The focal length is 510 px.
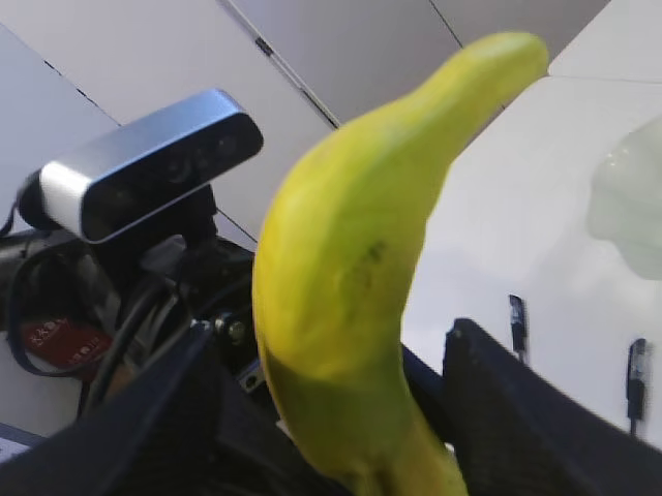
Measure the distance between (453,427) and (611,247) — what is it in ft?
1.523

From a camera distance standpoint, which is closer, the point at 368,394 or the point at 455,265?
the point at 368,394

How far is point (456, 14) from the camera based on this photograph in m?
1.156

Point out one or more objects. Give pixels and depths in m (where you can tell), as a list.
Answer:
- banana [353,269]
- plate [631,195]: 0.496 m
- pen [515,314]: 0.516 m

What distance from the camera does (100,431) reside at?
0.240ft

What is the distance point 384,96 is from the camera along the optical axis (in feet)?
3.884

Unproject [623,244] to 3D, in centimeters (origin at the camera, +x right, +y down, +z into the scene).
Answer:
(27.5, 1.5, 48.5)

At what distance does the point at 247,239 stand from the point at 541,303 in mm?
847

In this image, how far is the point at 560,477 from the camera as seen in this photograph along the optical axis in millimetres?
63

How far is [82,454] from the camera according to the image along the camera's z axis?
0.221ft

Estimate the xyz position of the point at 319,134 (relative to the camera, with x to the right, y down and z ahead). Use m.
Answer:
(-0.033, -0.217, 1.164)

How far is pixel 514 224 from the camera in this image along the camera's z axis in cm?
61.5

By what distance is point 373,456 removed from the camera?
12.1 cm

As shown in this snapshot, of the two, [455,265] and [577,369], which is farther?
[455,265]

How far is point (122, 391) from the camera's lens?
0.279ft

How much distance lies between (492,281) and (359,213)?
20.34 inches

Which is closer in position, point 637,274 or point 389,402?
point 389,402
